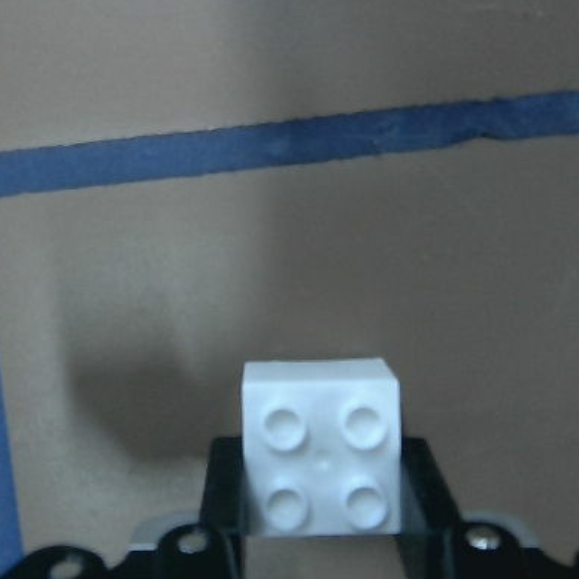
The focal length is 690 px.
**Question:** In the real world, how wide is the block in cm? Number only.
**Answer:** 3.3

